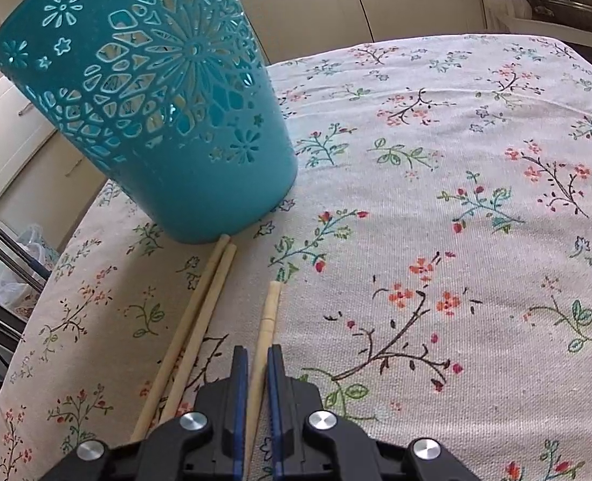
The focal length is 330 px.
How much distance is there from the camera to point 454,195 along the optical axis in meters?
0.150

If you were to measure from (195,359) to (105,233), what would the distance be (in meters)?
0.160

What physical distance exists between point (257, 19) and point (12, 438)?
1.171 meters

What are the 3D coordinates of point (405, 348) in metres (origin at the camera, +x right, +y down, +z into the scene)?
(0.041, 0.038, 0.112)

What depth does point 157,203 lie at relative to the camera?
0.162 metres

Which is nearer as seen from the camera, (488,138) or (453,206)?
(453,206)

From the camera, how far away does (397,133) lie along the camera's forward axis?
0.639 ft

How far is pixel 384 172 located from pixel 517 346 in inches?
4.47

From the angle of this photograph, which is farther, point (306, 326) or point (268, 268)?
point (268, 268)

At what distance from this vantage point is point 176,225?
177 millimetres

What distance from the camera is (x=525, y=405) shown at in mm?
81

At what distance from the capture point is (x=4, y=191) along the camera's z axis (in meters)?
0.801

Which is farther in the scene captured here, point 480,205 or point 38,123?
point 38,123

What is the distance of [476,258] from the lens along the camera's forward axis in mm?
125

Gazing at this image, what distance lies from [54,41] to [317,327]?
15.4cm

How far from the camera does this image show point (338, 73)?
27.8 cm

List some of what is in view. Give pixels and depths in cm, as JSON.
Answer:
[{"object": "teal perforated basket", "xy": [163, 93], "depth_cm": 11.5}, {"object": "floral tablecloth", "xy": [475, 238], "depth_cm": 13.1}, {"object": "chopstick", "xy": [268, 314], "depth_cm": 14.1}]

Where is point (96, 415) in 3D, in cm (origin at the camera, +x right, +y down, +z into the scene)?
(-10.1, 8.8, 13.0)
